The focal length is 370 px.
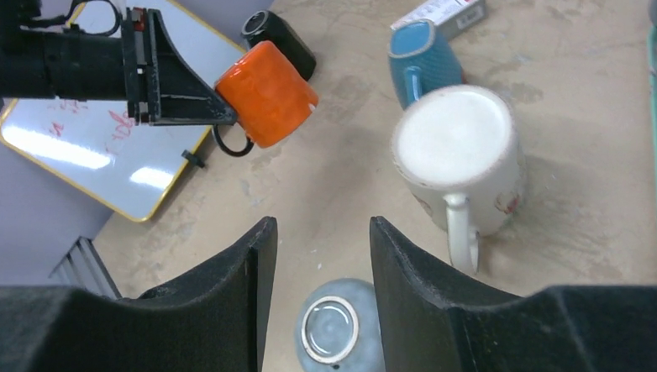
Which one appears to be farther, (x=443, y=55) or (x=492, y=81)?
(x=492, y=81)

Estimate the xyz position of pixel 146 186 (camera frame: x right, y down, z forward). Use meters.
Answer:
(-0.309, 0.000, 0.615)

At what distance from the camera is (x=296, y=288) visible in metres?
0.430

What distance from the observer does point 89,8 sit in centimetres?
57.8

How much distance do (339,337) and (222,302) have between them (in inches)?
9.49

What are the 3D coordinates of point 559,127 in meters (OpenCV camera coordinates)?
(0.233, -0.059, 0.365)

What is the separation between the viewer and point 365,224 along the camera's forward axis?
42.4 cm

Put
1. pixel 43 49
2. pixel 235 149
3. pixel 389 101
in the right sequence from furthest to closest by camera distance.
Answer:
pixel 235 149
pixel 389 101
pixel 43 49

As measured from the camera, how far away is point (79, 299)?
0.115 ft

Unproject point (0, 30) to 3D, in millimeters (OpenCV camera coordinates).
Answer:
(-245, -116, 268)

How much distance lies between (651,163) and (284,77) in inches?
13.50

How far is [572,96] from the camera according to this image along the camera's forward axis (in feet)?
1.223

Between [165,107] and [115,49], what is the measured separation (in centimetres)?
6.2

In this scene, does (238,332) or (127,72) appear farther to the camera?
(127,72)

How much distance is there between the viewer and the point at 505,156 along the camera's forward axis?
0.267 metres

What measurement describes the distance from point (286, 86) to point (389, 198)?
6.71 inches

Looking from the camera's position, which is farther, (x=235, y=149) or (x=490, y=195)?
(x=235, y=149)

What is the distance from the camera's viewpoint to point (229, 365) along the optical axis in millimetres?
76

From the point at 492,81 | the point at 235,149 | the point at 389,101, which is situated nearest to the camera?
the point at 492,81

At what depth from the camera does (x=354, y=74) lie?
0.549 m

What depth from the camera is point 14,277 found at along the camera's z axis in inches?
26.40

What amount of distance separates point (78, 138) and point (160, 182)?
148 mm

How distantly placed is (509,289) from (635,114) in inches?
7.92
